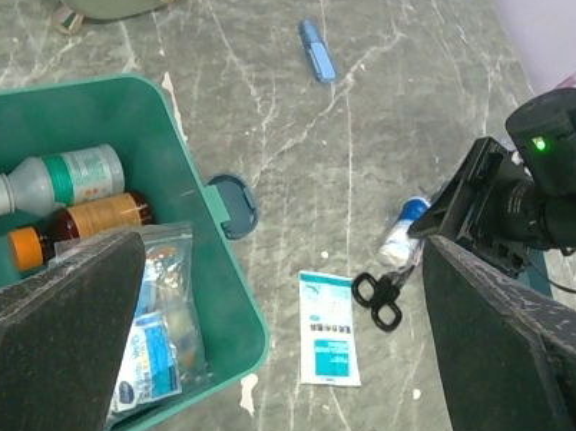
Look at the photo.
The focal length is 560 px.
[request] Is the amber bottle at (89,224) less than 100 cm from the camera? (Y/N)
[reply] Y.
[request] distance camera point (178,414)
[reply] 44.1 cm.
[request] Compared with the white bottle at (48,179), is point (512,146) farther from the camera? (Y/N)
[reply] Y.
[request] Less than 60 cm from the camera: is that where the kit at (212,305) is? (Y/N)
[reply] Y.
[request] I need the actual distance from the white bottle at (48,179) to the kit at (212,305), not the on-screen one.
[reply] 15.1 cm.
